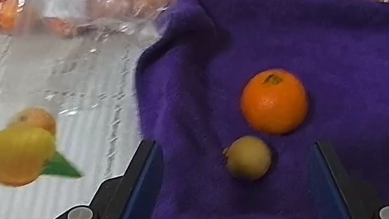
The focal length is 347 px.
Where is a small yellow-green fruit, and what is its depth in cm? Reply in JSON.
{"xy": [248, 157], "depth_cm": 18.9}
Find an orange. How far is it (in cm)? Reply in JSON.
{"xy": [274, 101], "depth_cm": 20.8}
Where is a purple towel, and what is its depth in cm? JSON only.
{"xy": [382, 75], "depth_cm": 28.0}
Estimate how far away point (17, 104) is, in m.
0.22
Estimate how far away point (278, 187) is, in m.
0.19
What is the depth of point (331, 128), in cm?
23.2
